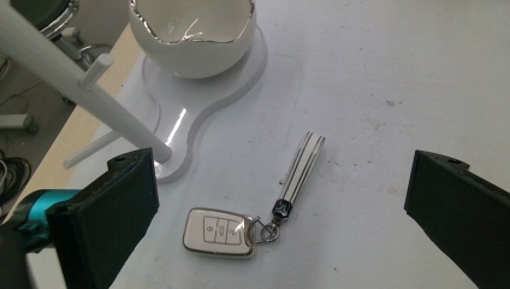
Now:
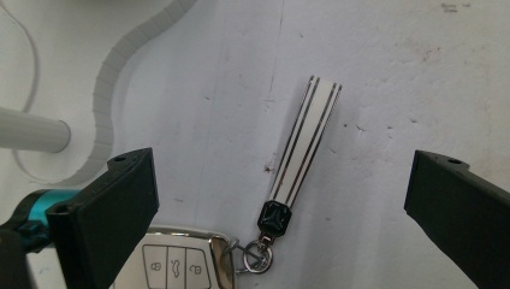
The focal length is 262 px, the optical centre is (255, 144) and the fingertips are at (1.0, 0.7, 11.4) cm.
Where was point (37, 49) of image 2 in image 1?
[161, 107]
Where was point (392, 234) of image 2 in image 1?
[354, 226]
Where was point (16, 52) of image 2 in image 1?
[148, 108]
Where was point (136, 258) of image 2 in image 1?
[199, 222]
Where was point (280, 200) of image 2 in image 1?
[286, 199]
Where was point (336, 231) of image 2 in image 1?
[319, 223]
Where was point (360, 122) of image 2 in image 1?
[337, 160]
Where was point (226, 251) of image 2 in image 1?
[252, 224]
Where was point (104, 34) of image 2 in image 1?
[198, 103]
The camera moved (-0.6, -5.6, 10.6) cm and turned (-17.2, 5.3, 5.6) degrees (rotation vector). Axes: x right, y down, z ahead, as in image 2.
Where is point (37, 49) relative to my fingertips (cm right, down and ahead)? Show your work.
In image 1: (161, 107)
Lens distortion: small
Without the rotation = (161, 107) rotated by (17.2, -5.3, -5.6) degrees = (115, 30)
Shift in x = 115 - 37 = 78 px
Pixels from centre = 115 - 255 = -140 px
Depth = (focal length × move right - pixels from centre × move ahead) / shift = (262 × (-0.6) - (-140) × 10.6) / 78 = (-157.2 - (-1484)) / 78 = 1326.8 / 78 = 17.0 cm
Right of the camera ≈ -14.3 cm
Down from the camera ≈ -6.2 cm
From the fingertips = (right, down, depth) - fingertips = (-14.3, -6.2, 17.0) - (1.0, 0.7, 11.4) = (-15.3, -6.9, 5.6) cm
Between the fingers? no
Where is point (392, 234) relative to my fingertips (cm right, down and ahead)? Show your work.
In image 1: (354, 226)
Lens distortion: small
Without the rotation = (354, 226) rotated by (17.2, -5.3, -5.6) degrees = (327, 136)
Shift in y = 136 - 234 = -98 px
Pixels from centre = 136 - 144 = -8 px
Depth = (focal length × move down - pixels from centre × move ahead) / shift = (262 × (-5.6) - (-8) × 10.6) / (-98) = (-1467.2 - (-84.8)) / (-98) = -1382.4 / (-98) = 14.1 cm
Right of the camera = (x - centre x) × depth / focal length = (392 - 255) × 14.1 / 262 = 7.4 cm
Down from the camera = (y - centre y) × depth / focal length = (234 - 144) × 14.1 / 262 = 4.8 cm
From the fingertips = (right, down, depth) - fingertips = (7.4, 4.8, 14.1) - (1.0, 0.7, 11.4) = (6.4, 4.1, 2.7) cm
Between the fingers? no
